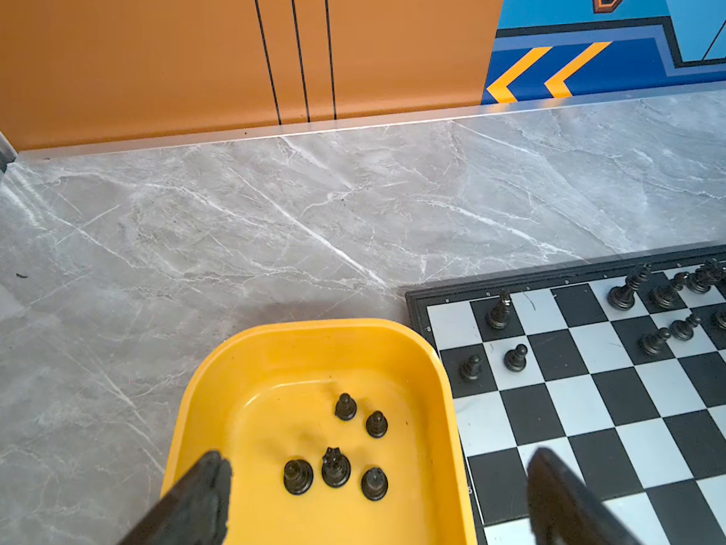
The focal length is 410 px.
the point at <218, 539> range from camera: 94 mm.
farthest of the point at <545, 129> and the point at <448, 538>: The point at <545, 129>.
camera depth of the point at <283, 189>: 437 mm.
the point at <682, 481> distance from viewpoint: 263 mm.
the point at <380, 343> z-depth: 288 mm.
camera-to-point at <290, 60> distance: 465 mm.
